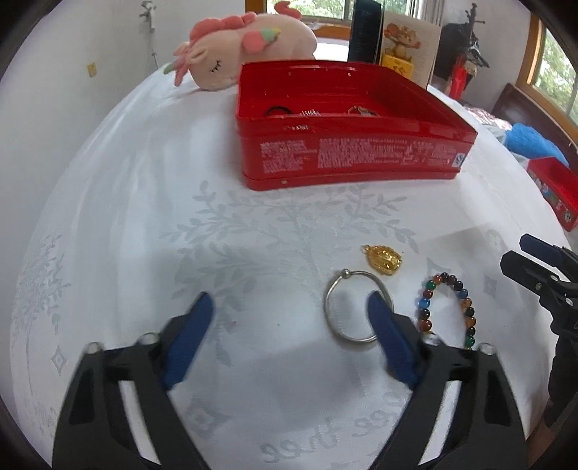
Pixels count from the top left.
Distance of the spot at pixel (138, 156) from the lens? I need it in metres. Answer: Roughly 0.233 m from the viewpoint.
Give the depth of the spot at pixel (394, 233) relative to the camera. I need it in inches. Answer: It's about 6.4 in away.
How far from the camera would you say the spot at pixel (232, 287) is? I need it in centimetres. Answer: It's roughly 14.0 cm from the lens.
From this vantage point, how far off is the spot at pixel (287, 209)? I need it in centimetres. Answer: About 17.5 cm.
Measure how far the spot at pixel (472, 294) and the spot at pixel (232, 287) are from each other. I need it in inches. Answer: Straight line: 7.3 in.
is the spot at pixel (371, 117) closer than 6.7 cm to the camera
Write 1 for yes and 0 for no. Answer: 0
